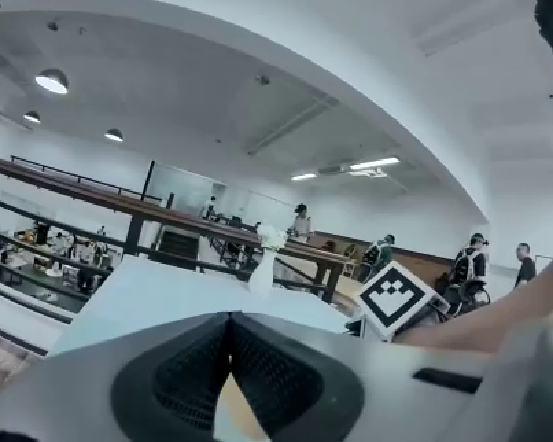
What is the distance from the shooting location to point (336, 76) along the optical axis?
124.7 cm

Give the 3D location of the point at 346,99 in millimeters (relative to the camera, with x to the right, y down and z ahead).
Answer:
(566, -907, 1456)

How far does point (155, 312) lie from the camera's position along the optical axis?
1.489 feet

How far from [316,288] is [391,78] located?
1.799m

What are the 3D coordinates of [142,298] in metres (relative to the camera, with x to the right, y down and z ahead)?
(-0.370, 0.229, 0.488)

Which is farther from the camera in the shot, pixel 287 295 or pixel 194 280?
pixel 287 295

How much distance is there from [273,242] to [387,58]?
1.903m

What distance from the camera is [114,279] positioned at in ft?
1.670

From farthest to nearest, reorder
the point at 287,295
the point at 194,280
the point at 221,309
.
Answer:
the point at 287,295 > the point at 194,280 > the point at 221,309

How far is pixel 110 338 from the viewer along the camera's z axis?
28.9 centimetres

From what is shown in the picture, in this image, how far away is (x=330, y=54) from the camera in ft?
3.993

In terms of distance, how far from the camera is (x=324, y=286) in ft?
4.707

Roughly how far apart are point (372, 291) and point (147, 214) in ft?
3.195

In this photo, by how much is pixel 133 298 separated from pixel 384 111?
1929 mm

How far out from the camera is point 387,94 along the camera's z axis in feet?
4.876

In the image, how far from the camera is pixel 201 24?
2.946ft

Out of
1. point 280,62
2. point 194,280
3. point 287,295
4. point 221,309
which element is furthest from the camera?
point 280,62

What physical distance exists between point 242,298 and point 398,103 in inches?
74.74

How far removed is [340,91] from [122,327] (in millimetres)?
1772

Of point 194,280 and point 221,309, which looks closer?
point 221,309

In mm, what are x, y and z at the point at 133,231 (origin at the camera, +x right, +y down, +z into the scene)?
(-696, 58, 863)

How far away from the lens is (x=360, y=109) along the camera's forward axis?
1.531 m
